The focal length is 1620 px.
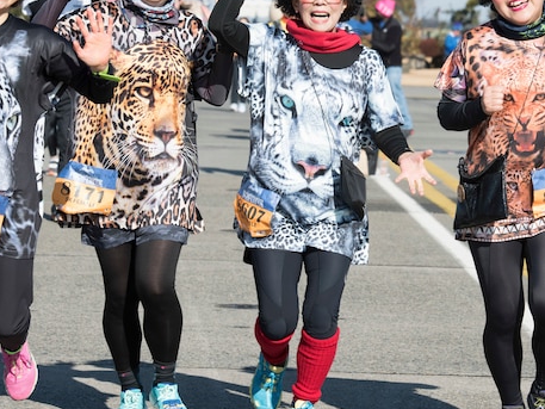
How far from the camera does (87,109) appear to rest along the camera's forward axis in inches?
229

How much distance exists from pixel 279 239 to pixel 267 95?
51cm

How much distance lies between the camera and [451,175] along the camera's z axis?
55.5 feet

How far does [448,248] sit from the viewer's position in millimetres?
11142

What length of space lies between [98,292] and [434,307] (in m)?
1.82

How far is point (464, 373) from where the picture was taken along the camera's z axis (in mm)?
7007

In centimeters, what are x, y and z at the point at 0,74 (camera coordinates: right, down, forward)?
(-91, -44, 543)

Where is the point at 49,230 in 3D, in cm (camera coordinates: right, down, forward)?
(-159, 19, 1154)

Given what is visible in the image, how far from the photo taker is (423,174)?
581 cm

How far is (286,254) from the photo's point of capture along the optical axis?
5847 mm

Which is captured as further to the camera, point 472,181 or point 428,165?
point 428,165

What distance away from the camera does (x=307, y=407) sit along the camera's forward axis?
5811 mm

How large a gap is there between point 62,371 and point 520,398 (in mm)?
2022

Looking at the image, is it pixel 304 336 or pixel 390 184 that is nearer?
pixel 304 336

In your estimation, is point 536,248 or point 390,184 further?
point 390,184

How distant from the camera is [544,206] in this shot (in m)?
5.69

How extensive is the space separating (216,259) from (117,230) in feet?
14.9

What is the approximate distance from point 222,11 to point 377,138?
0.73 m

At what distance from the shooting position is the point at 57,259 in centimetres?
1006

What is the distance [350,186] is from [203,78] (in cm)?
67

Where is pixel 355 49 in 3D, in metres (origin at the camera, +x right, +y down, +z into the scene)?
(0.30, -0.57, 5.92)

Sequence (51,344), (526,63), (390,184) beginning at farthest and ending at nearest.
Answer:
(390,184)
(51,344)
(526,63)

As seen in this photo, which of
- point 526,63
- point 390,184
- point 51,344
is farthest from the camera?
point 390,184
